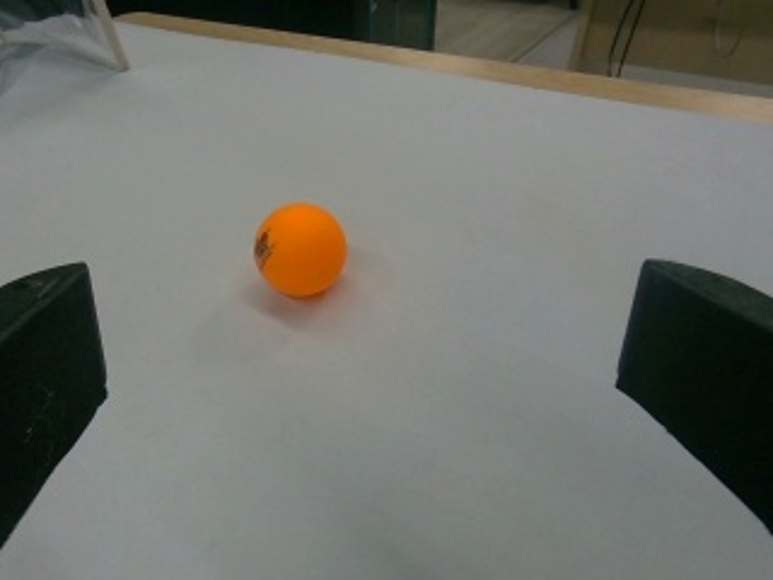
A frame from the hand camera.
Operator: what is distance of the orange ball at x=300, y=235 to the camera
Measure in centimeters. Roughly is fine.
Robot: 21 centimeters.
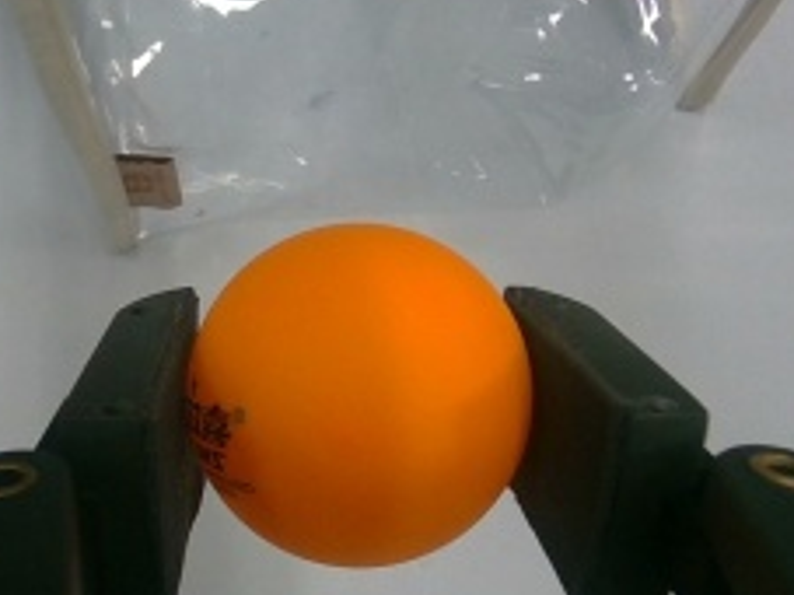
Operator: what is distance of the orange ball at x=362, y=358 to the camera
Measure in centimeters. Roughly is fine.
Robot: 9 centimeters.
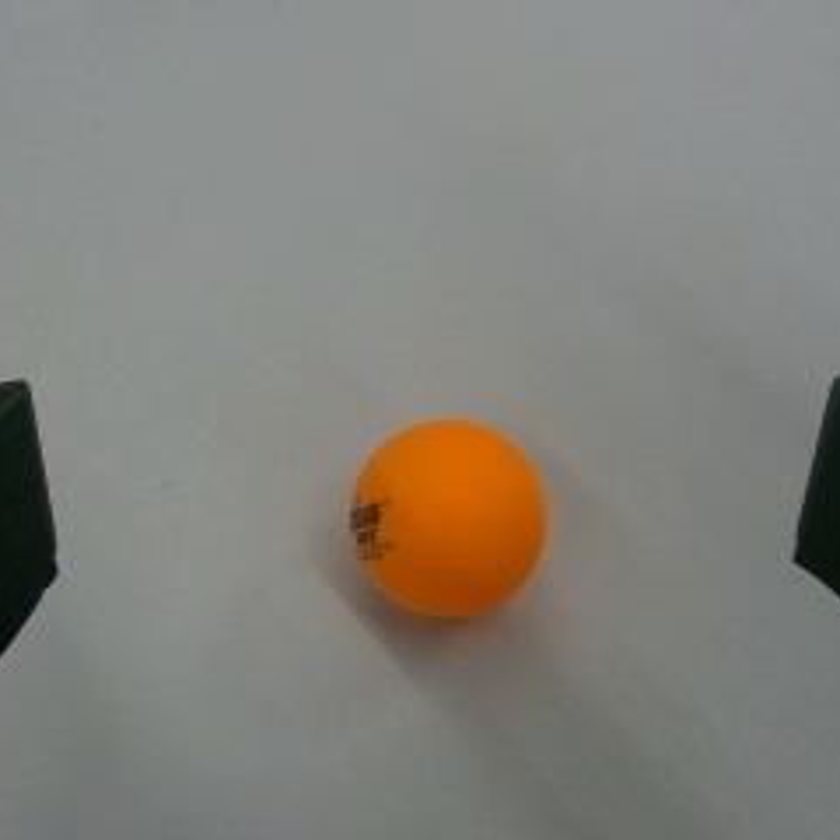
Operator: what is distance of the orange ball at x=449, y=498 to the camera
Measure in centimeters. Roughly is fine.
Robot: 14 centimeters.
